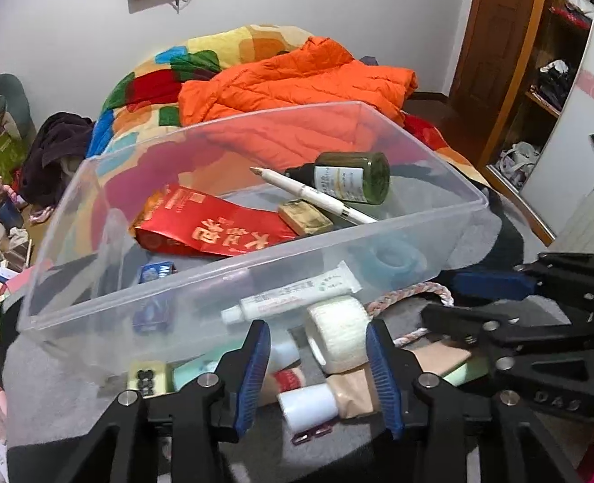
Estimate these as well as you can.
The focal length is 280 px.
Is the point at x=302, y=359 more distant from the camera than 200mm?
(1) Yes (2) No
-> (2)
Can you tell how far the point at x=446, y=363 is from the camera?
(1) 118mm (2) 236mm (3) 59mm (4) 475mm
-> (1)
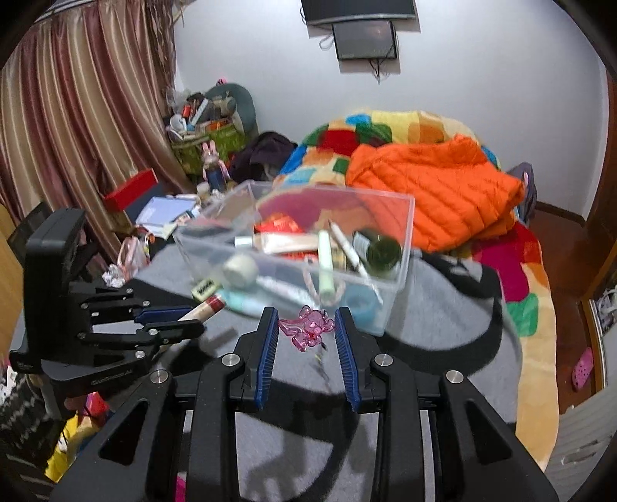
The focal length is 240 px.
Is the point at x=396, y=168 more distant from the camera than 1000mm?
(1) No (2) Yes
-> (1)
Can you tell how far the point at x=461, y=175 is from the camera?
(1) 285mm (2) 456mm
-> (2)
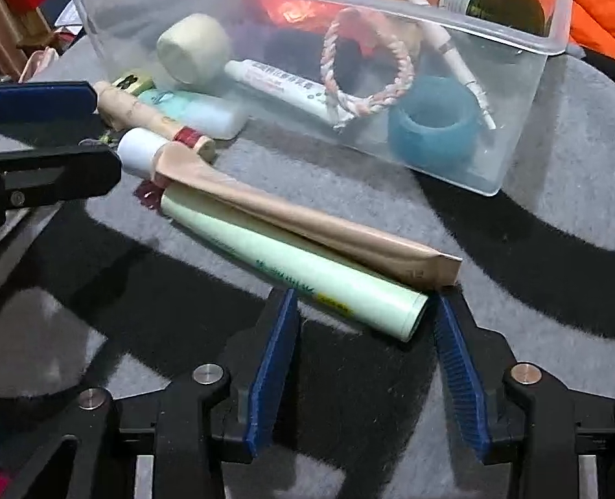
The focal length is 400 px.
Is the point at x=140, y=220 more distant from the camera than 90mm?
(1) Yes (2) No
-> (1)
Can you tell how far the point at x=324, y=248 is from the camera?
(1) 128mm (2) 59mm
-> (1)
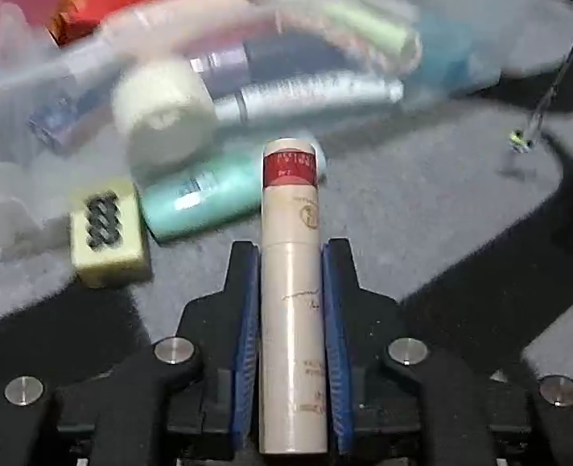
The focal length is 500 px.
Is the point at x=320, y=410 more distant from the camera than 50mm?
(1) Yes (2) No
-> (1)
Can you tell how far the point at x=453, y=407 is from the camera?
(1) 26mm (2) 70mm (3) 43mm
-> (2)
